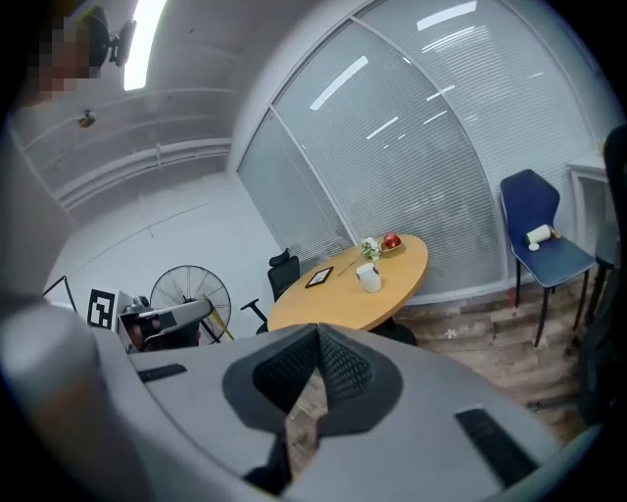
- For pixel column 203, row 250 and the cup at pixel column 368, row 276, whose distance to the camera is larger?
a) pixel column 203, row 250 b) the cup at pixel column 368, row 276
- a
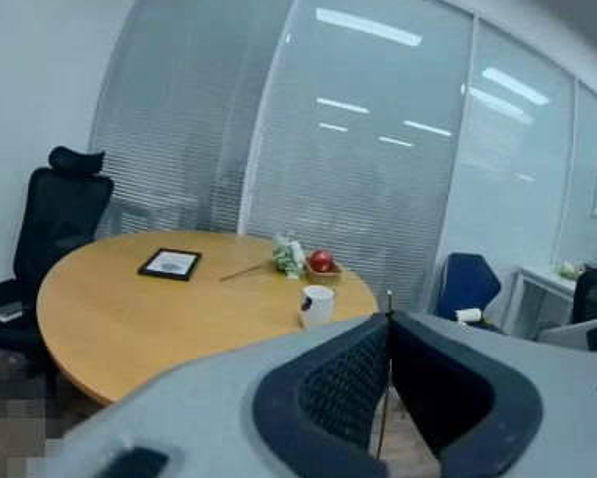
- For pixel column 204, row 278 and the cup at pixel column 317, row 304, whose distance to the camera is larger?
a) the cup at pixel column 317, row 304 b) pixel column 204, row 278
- b
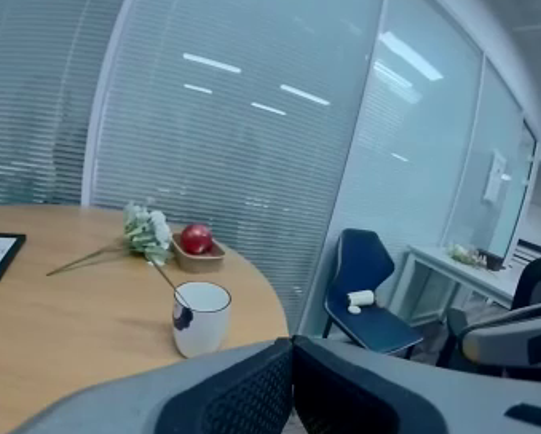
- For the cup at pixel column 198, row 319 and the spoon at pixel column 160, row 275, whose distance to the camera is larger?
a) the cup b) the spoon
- b
